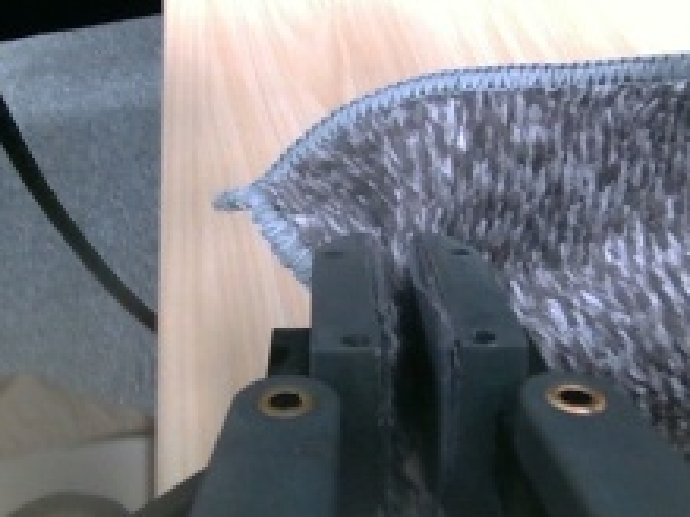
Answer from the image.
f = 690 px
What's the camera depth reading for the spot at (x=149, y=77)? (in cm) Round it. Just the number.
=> 151
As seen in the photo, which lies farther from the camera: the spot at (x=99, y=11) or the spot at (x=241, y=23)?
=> spot at (x=99, y=11)
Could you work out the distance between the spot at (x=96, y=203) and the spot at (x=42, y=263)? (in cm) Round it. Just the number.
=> 15
